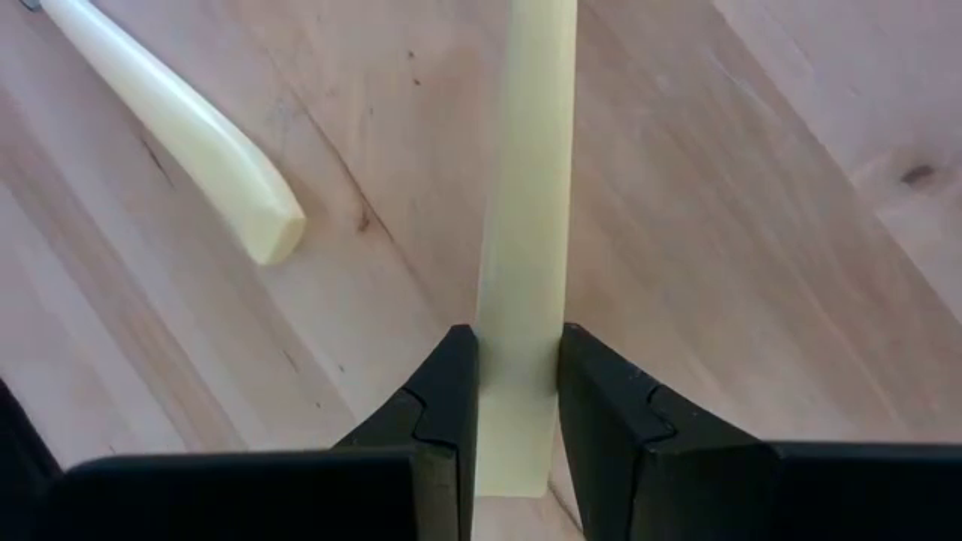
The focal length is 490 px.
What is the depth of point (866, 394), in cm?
9.9
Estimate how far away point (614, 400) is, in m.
0.07
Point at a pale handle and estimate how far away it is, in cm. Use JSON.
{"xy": [235, 175], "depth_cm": 13.4}
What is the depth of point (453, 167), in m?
0.12
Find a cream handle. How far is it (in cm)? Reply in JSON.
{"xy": [519, 322], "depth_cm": 10.1}
